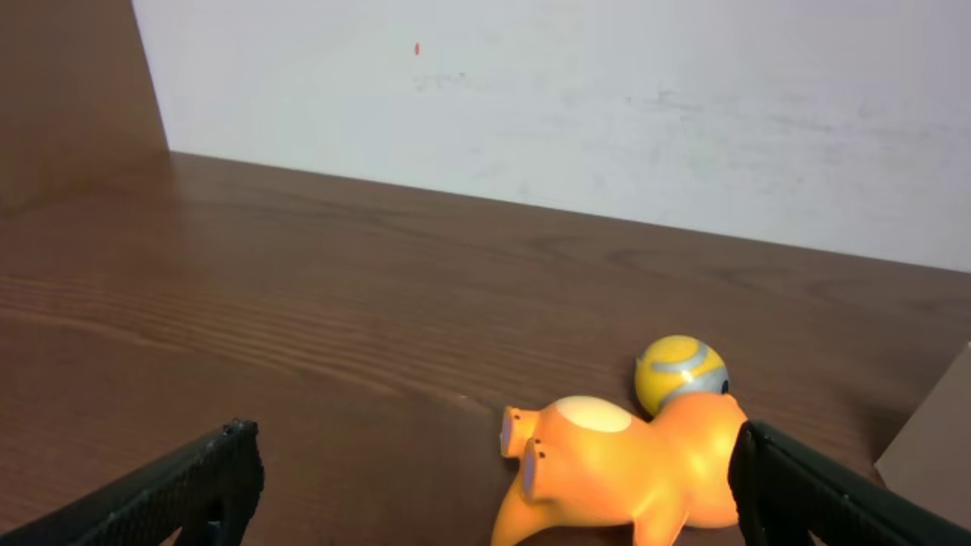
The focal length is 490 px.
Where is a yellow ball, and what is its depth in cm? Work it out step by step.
Pixel: (678, 364)
Edge pixels: (637, 383), (719, 357)
Size in pixels = √((719 − 637)² + (383 − 357)²) = 86 px
True size ≈ 5.3 cm
Depth = focal length × true size / size in pixels = 490 × 5.3 / 86 = 30.2 cm
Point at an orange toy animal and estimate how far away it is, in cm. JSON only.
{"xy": [615, 470], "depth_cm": 22.0}
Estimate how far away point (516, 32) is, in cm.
51.1
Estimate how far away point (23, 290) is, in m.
0.39
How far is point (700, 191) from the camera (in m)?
0.57
